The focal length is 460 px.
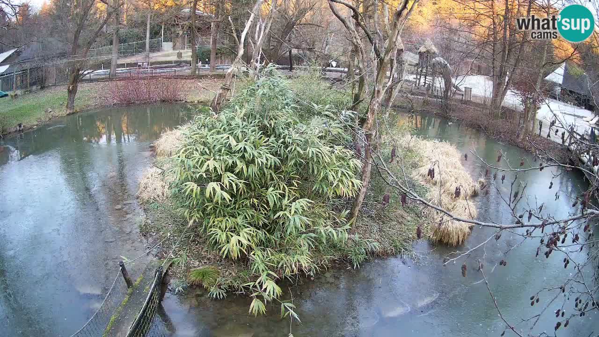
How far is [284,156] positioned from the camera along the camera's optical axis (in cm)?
595

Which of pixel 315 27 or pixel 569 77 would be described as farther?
pixel 315 27

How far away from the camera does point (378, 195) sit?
7828 millimetres

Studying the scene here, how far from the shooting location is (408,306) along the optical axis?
19.2ft

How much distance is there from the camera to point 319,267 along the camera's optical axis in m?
6.57

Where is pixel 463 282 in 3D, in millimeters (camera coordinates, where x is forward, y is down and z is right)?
(6391, 1593, 2287)

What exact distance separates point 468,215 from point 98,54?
2140 centimetres

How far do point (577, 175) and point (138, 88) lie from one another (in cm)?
1463

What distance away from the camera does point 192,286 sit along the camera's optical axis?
600 centimetres

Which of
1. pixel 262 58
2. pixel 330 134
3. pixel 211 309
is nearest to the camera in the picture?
pixel 211 309

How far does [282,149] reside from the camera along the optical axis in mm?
5914

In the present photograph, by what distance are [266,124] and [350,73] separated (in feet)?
17.4

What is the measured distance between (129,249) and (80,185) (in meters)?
3.19

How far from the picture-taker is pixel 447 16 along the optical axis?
18.5 meters

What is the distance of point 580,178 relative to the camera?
10.6 metres

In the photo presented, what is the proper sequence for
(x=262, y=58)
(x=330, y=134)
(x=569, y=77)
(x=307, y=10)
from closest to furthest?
(x=330, y=134) < (x=569, y=77) < (x=307, y=10) < (x=262, y=58)

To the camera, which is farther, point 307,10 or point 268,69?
point 307,10

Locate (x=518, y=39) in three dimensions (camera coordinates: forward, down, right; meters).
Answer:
(15.24, -4.31, 7.31)

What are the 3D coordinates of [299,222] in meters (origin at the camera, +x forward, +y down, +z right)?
(5.64, 0.66, 0.00)

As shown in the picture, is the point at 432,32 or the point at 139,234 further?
the point at 432,32

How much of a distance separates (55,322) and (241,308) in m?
2.18

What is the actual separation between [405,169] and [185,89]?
527 inches

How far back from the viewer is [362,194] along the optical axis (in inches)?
265
